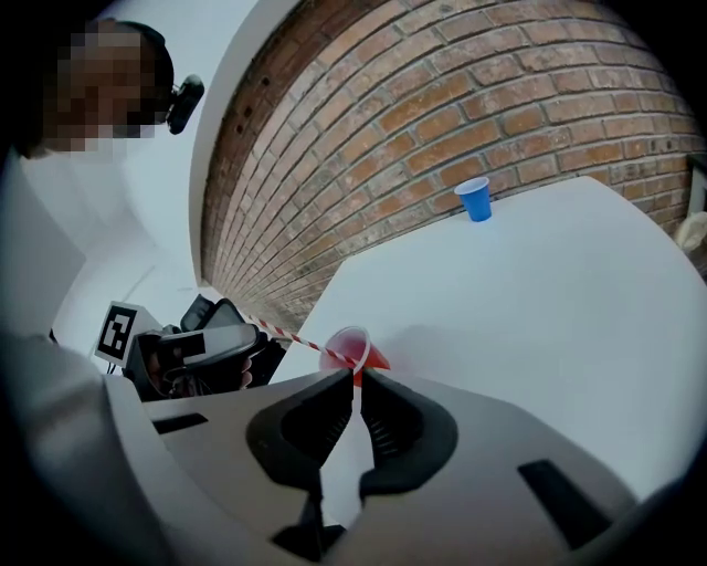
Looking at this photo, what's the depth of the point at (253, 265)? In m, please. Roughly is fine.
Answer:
1.03 m
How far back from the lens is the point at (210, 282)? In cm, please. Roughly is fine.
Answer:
188 cm
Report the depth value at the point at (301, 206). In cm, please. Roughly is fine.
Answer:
57 cm
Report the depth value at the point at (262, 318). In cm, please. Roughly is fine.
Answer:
197 cm
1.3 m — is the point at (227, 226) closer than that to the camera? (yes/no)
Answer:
Yes
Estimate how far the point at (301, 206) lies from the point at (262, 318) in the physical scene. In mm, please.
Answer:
1878 mm
